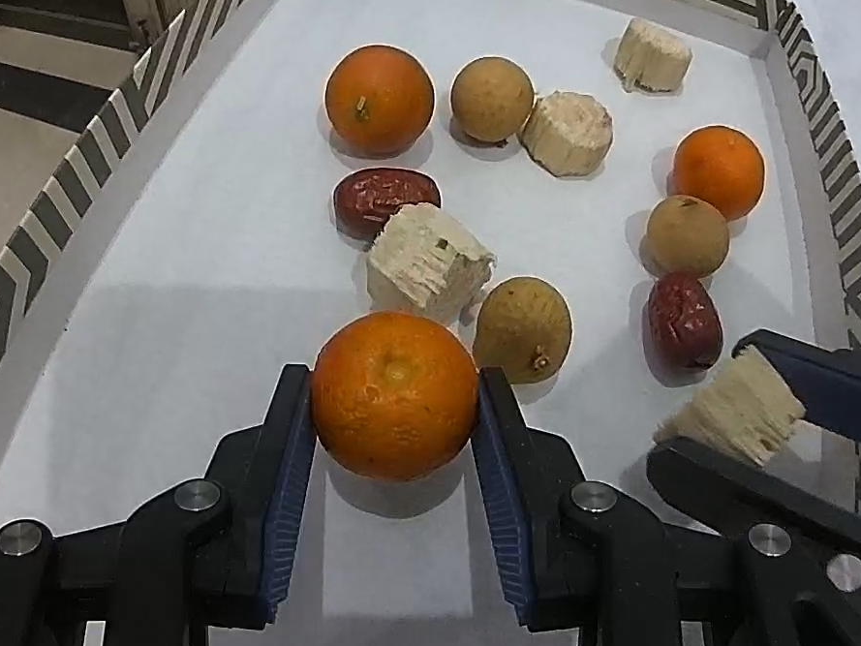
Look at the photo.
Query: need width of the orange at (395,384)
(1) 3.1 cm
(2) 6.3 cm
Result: (1)
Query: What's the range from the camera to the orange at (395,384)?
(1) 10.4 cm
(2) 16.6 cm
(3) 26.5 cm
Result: (1)
